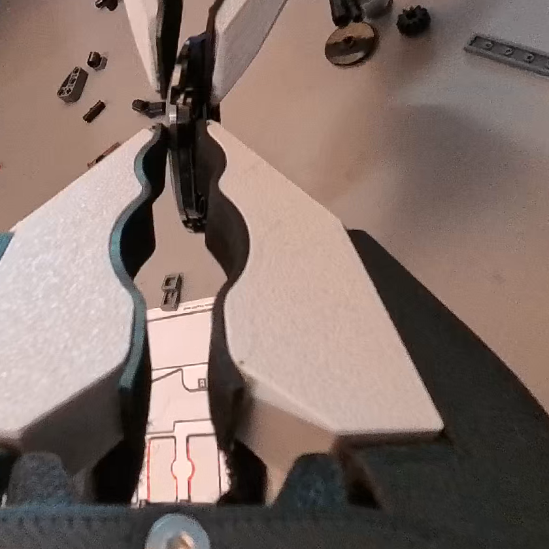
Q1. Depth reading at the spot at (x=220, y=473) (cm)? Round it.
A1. The camera is 21 cm from the spot at (x=220, y=473).

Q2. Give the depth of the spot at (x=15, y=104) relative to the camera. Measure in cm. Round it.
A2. 35 cm from the camera.

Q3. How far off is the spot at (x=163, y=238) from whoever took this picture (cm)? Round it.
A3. 26 cm.

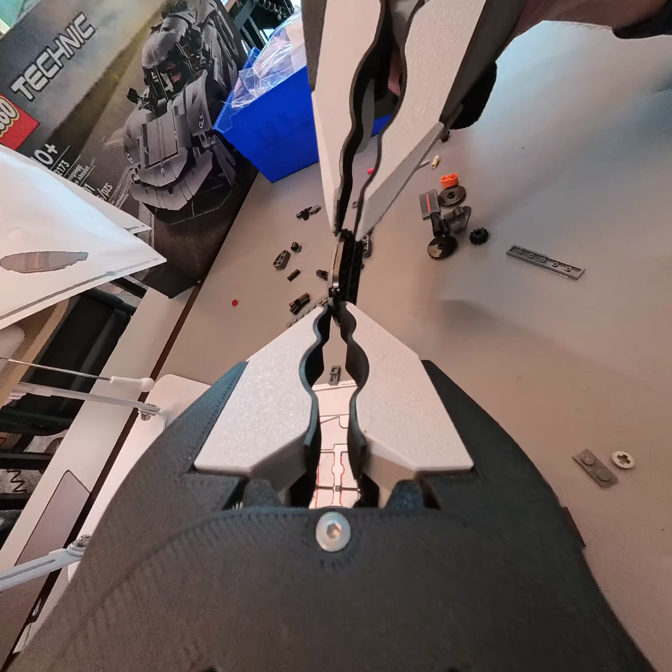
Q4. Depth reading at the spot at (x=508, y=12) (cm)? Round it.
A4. The camera is 10 cm from the spot at (x=508, y=12).

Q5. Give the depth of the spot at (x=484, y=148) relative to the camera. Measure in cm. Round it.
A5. 27 cm from the camera.

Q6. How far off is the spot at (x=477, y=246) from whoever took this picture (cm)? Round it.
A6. 23 cm.

